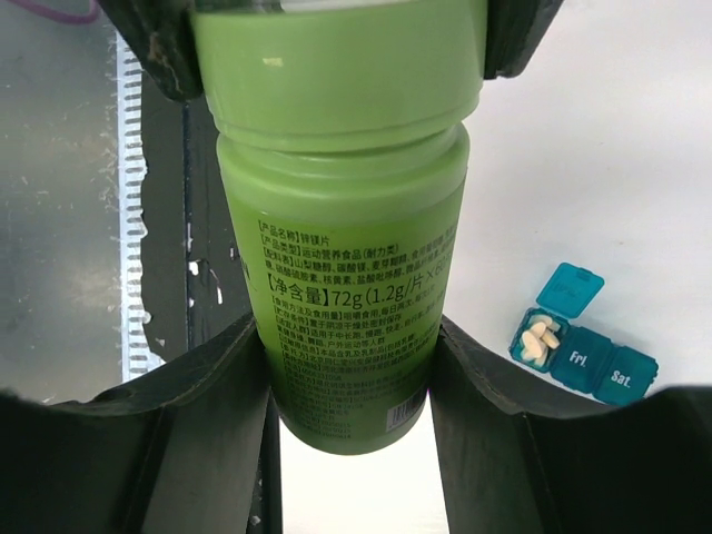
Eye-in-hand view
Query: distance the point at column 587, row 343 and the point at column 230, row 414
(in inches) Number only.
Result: 10.2
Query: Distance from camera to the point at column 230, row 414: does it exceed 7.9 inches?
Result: No
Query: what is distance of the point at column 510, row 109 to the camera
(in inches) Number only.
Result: 12.5
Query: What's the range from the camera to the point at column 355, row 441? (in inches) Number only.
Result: 4.6
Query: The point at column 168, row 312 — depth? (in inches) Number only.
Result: 14.6
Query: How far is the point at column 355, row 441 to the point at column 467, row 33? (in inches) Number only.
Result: 3.9
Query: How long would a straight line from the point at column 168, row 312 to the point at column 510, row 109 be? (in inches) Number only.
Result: 12.5
